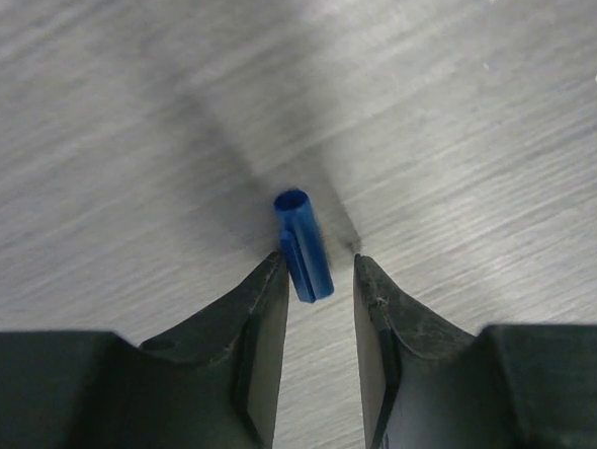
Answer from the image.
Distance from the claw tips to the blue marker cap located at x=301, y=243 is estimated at 1.3 cm.
